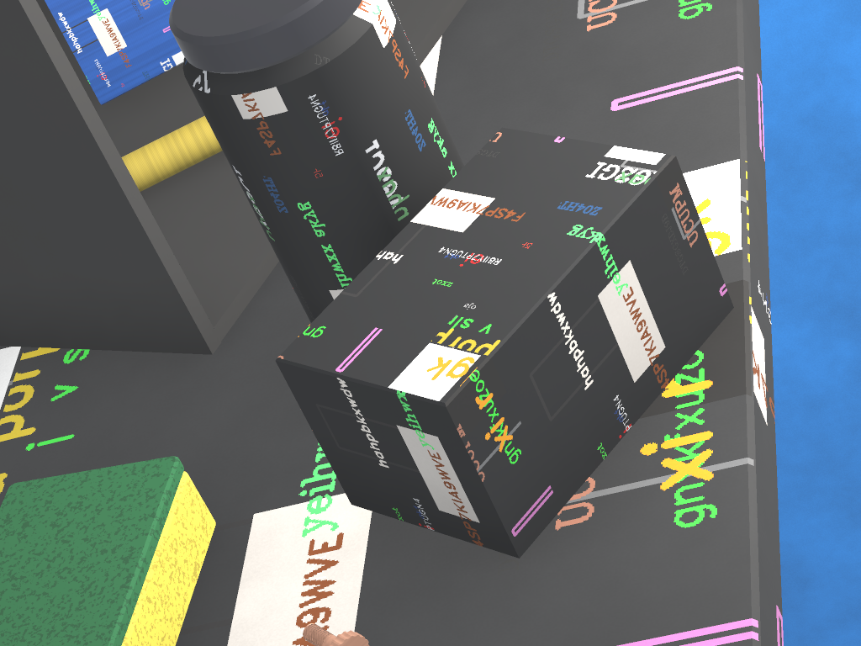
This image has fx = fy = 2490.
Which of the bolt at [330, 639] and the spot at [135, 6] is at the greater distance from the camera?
the spot at [135, 6]

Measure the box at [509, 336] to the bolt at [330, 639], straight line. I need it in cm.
approx. 11 cm

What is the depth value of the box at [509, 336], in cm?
approx. 76 cm

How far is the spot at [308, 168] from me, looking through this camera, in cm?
approx. 83 cm

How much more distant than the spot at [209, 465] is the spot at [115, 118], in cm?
approx. 21 cm

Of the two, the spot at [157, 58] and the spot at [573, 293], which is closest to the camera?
the spot at [573, 293]

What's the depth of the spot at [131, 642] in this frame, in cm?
approx. 78 cm

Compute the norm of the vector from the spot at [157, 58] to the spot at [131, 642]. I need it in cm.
approx. 39 cm

